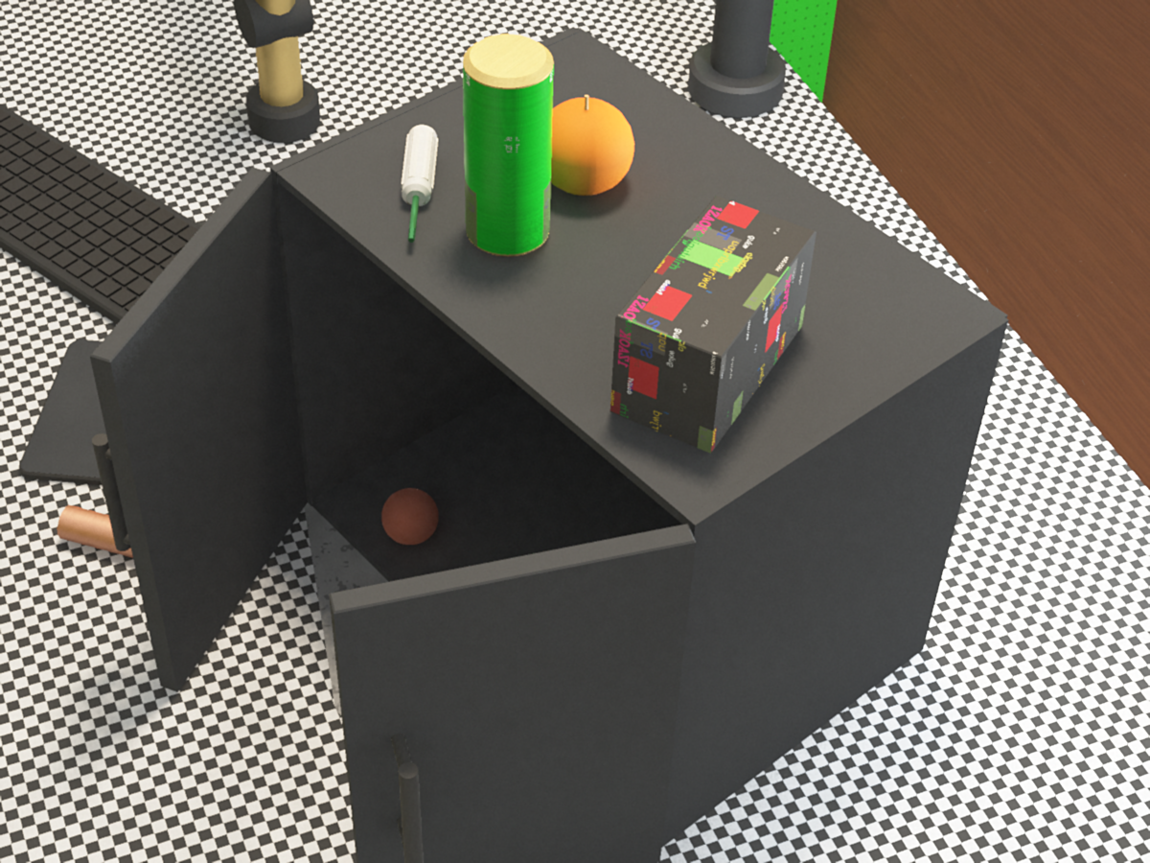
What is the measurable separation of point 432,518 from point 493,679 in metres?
0.368

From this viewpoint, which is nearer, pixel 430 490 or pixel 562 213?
pixel 562 213

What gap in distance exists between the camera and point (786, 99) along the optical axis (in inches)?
73.11

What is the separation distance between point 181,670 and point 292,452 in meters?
0.184

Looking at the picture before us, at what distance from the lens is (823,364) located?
43.81 inches

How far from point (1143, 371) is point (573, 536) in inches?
64.47

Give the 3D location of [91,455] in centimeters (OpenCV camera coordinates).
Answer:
(-38.2, 1.9, 147.9)

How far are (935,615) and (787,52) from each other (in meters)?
1.697

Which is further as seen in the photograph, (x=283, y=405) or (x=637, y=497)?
(x=637, y=497)

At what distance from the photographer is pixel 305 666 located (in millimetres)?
1350

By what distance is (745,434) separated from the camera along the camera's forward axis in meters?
1.070

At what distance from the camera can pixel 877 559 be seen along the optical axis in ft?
4.002

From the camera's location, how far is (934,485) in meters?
1.214

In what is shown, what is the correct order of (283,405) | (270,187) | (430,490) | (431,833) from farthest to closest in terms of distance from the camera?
1. (430,490)
2. (283,405)
3. (270,187)
4. (431,833)

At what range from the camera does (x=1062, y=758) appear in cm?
131.3

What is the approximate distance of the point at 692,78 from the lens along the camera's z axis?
1.833 m

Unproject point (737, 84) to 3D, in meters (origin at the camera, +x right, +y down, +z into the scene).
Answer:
(0.157, -0.335, 1.811)
